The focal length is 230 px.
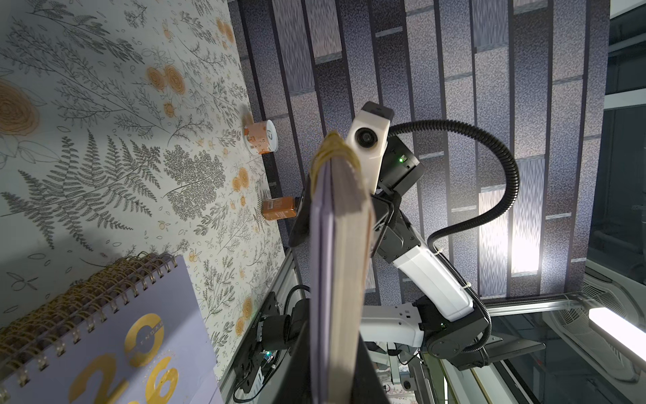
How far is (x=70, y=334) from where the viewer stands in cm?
14.5

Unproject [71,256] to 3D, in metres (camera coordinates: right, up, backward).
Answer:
(-0.226, -0.047, -0.201)

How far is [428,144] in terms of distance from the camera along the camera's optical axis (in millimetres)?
667

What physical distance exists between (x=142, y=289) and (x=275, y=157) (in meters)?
0.566

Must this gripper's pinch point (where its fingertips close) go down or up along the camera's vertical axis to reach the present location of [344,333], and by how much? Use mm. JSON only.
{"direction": "up", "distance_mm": 20}

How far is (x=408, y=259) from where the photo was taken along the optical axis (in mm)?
359

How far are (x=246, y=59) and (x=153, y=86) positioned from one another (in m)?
0.434

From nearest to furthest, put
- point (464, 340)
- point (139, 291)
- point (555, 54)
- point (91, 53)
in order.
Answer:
point (139, 291) → point (91, 53) → point (464, 340) → point (555, 54)

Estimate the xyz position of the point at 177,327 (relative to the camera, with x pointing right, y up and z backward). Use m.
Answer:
(-0.147, -0.117, -0.223)

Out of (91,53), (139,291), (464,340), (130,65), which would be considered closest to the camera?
(139,291)

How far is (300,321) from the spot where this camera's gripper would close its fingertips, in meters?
0.420

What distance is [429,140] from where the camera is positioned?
665 millimetres

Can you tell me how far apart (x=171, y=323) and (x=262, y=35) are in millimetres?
704

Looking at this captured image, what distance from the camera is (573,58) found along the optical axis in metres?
0.585

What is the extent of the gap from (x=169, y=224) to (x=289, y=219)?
0.473 m

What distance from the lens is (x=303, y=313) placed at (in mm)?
478

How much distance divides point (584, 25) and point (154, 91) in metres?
0.963

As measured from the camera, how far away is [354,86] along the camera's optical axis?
0.654 m

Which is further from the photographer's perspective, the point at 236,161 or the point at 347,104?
the point at 347,104

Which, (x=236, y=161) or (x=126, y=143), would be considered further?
(x=236, y=161)

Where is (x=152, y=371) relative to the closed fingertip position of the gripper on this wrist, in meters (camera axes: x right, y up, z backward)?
(-0.150, -0.087, -0.099)

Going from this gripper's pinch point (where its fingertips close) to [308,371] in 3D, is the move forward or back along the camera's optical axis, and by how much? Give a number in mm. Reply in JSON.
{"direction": "back", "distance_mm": 30}

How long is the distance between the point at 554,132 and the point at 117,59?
3.116 feet

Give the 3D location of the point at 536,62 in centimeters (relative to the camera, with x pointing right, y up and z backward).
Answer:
(55.3, 34.1, -59.5)

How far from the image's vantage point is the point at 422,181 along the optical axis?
693 millimetres

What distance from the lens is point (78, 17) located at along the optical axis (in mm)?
231

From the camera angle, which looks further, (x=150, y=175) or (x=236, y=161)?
(x=236, y=161)
